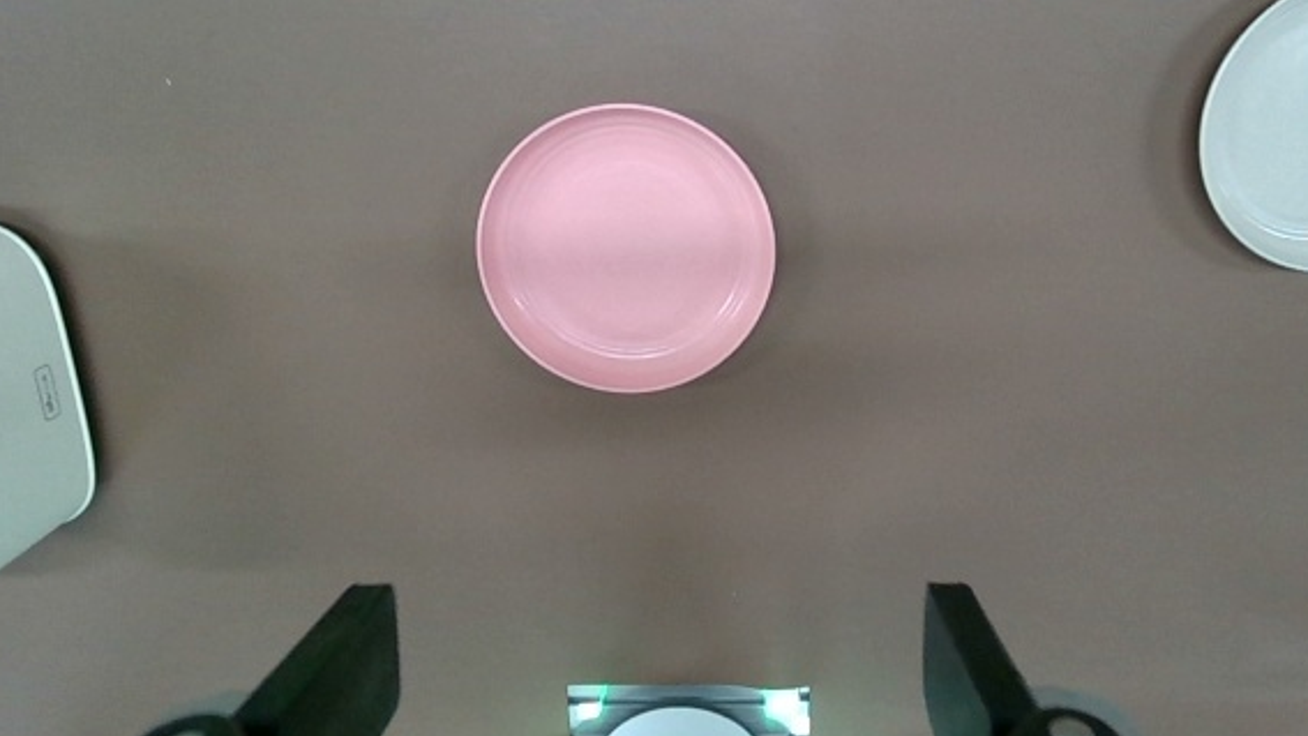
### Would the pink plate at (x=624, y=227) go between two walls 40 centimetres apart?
yes

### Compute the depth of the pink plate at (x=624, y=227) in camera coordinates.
approx. 24.0 inches

